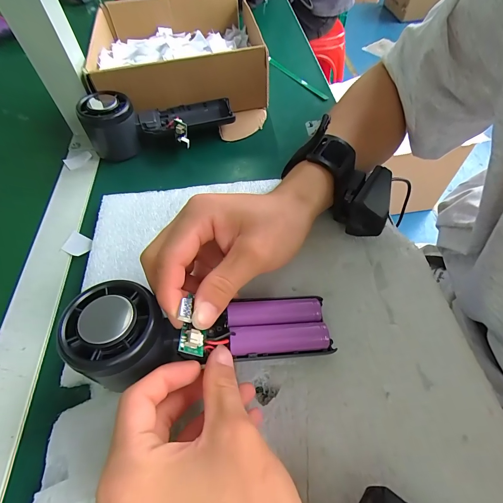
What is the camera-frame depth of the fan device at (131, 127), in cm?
33.9
